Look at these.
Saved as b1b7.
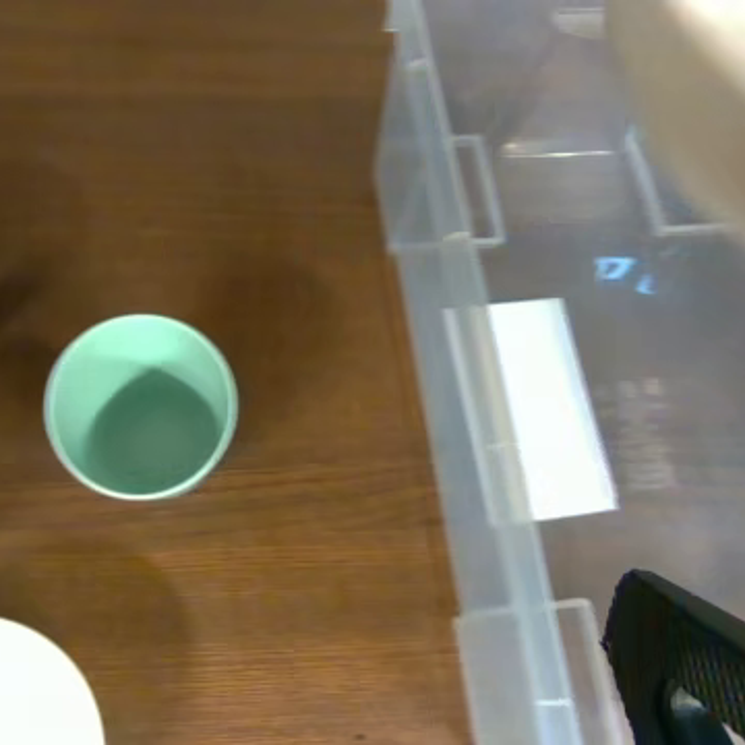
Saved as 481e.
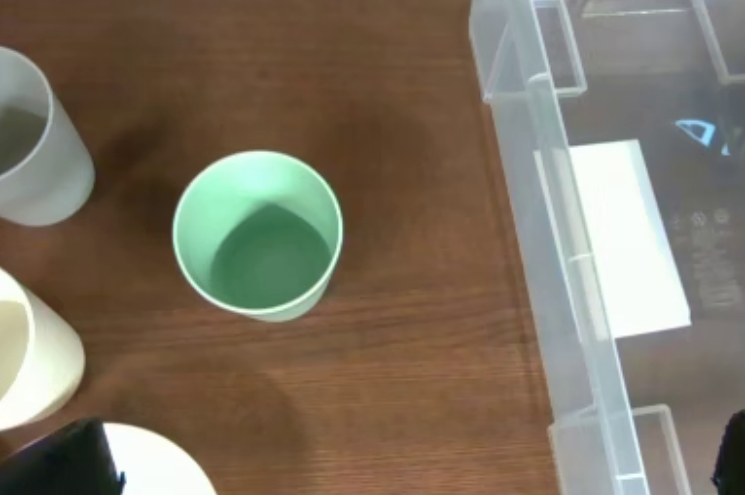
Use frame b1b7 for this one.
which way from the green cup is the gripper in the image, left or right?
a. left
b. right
b
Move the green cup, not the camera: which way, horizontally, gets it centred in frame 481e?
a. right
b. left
a
